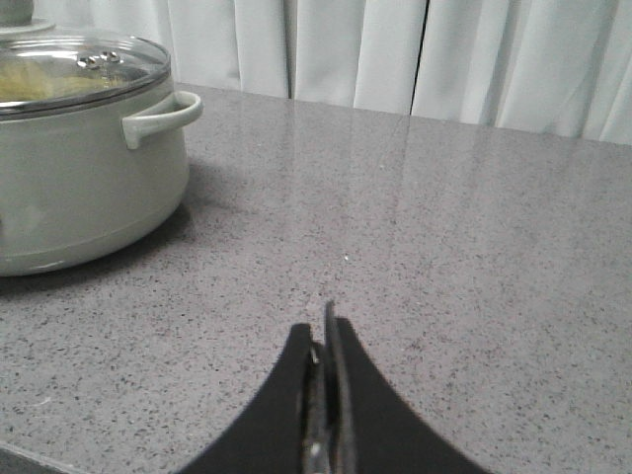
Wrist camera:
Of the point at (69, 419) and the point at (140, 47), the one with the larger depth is the point at (140, 47).
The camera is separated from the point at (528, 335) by 354 mm.
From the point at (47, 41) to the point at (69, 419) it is 353 mm.
